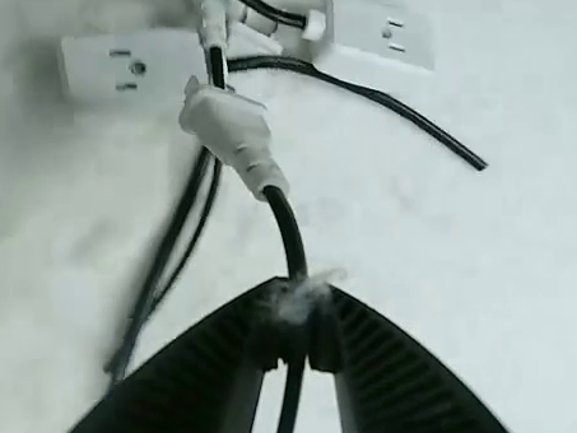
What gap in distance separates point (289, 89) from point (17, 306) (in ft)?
0.435

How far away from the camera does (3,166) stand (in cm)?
20.7

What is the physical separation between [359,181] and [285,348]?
139 millimetres

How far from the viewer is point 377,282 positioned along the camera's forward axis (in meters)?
0.253

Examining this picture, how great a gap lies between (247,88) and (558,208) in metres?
0.168

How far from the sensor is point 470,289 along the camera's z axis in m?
0.269

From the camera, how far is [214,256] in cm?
23.0

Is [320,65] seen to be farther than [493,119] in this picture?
No

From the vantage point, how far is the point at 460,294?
267 mm

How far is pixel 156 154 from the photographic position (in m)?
0.224

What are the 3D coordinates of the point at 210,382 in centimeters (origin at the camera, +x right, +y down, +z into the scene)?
(-1.3, 2.8, 9.8)

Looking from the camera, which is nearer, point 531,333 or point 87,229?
point 87,229

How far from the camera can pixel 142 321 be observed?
8.53 inches

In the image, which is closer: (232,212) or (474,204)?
(232,212)

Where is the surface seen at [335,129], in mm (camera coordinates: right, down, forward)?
(20, -38, 250)

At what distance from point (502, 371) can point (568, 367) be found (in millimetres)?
41

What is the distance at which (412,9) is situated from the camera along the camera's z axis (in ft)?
0.867
